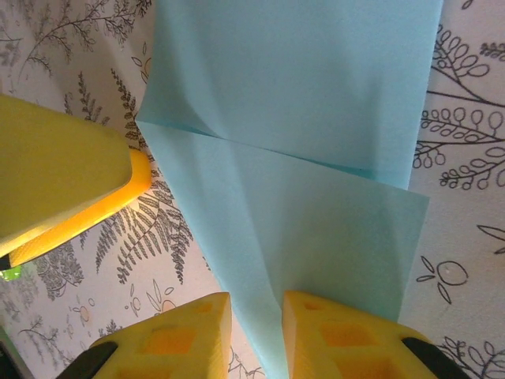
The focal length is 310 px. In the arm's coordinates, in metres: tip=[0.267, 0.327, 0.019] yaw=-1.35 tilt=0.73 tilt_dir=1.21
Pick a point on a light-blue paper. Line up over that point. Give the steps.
Light-blue paper: at (276, 99)
Spot straight below the gripper: (268, 300)
Error right in the picture ≈ 0.007 m
Error up in the picture ≈ 0.062 m
Picture right, in the arm's axes = (cos(yaw), sin(yaw)) = (cos(-1.35), sin(-1.35)) = (0.219, -0.976)
Picture up, in the arm's axes = (-sin(yaw), cos(yaw)) = (0.976, 0.219)
Move = error right * picture right + error up * picture up = 0.007 * (0.219, -0.976) + 0.062 * (0.976, 0.219) = (0.062, 0.007) m
Goal = tip + move = (0.267, 0.327) + (0.062, 0.007) = (0.329, 0.334) m
Length of the move = sqrt(0.062^2 + 0.007^2) = 0.062 m
Already lined up (within 0.02 m)? 0.062 >= 0.02, so no
